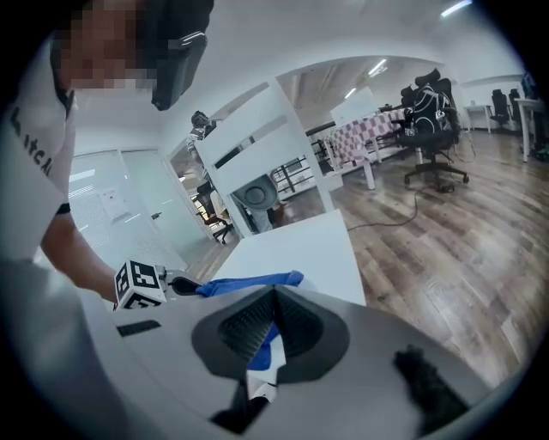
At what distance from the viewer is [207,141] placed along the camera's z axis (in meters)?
0.388

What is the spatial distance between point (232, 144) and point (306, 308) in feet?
1.483

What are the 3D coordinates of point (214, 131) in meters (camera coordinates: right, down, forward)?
(-0.212, -0.304, 0.365)

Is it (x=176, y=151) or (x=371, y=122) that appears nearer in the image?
(x=371, y=122)

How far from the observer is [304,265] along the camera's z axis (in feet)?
0.820

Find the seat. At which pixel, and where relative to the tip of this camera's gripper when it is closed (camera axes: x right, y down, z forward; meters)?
[295,250], offset (0.052, 0.020, 0.203)

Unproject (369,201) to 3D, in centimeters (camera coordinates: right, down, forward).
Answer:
(88.6, -18.2, 108.8)

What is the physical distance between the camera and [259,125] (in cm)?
32.4

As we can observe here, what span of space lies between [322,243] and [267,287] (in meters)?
0.213

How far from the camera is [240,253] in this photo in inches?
17.01

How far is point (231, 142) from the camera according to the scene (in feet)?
1.208

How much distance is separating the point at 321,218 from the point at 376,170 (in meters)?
2.087

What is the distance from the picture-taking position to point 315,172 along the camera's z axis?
34.7 centimetres

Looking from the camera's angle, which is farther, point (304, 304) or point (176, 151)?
point (176, 151)

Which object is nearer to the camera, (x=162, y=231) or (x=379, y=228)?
(x=379, y=228)

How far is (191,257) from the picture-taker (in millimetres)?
2077

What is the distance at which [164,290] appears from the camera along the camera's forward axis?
0.619ft

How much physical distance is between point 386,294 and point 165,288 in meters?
0.753

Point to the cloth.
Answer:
(250, 283)
